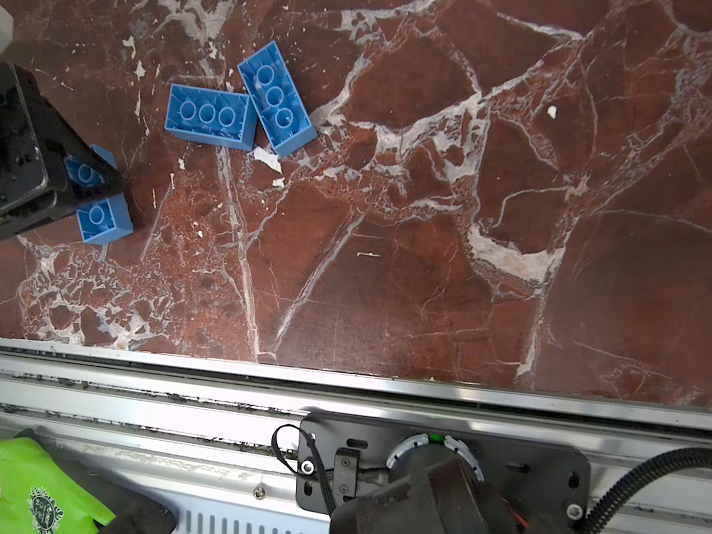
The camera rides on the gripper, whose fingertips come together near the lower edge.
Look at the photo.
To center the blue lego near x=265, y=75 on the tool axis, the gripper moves 4.2 centimetres left and 10.4 centimetres up.
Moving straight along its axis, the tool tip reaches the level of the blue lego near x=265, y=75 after 26.0 centimetres.
